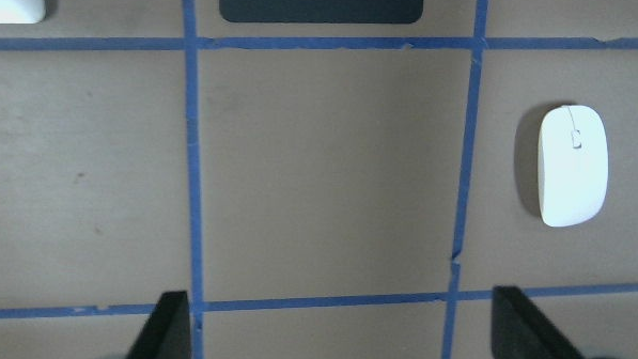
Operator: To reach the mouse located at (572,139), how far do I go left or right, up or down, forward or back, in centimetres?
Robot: 21.9cm to the right, then 1.3cm up, then 26.7cm forward
